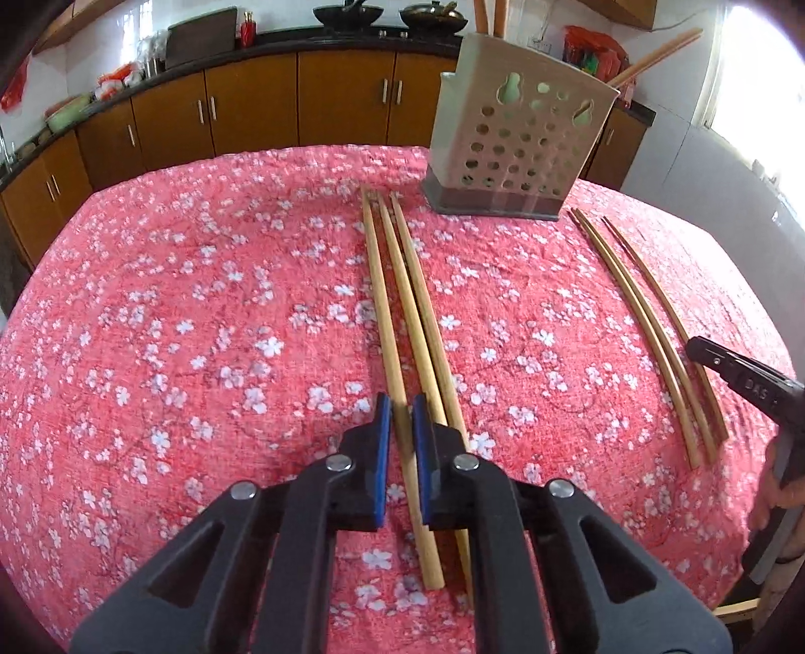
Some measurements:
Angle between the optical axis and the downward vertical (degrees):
38
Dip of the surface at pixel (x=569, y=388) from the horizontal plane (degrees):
0
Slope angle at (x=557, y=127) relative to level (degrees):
86
